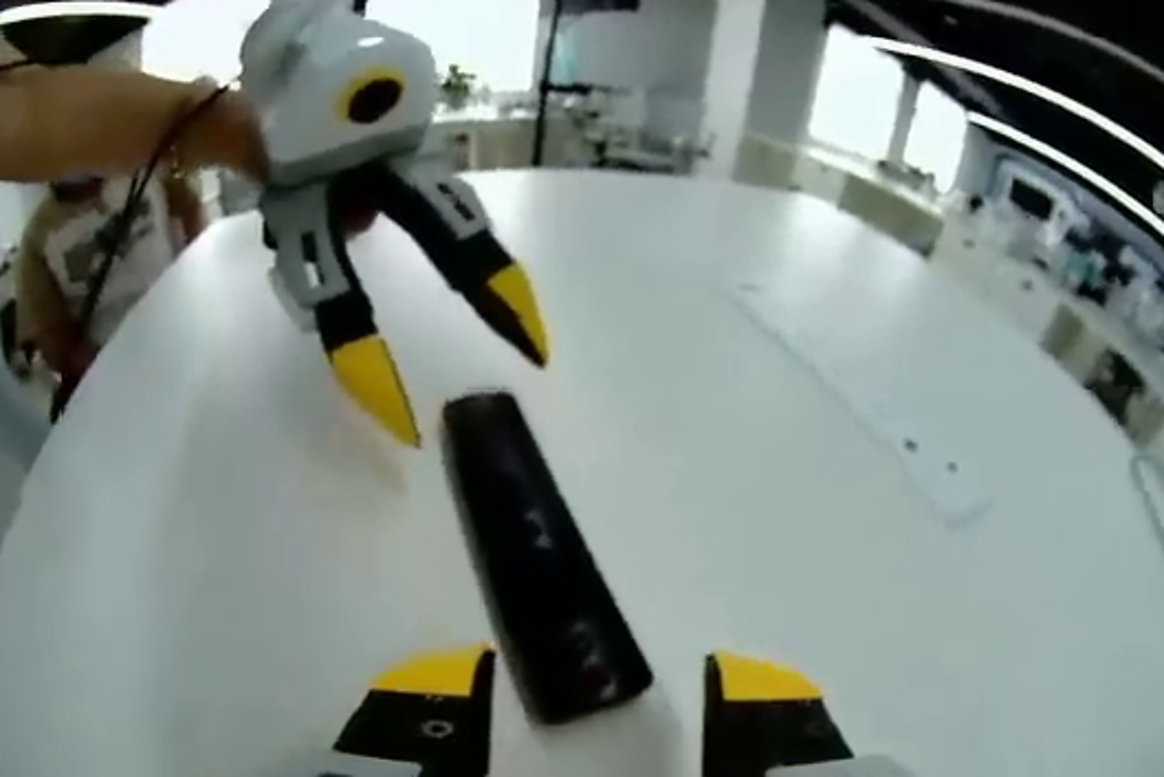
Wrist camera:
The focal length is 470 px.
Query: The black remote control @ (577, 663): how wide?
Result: 4.0 cm
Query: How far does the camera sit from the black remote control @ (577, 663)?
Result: 13.4 cm
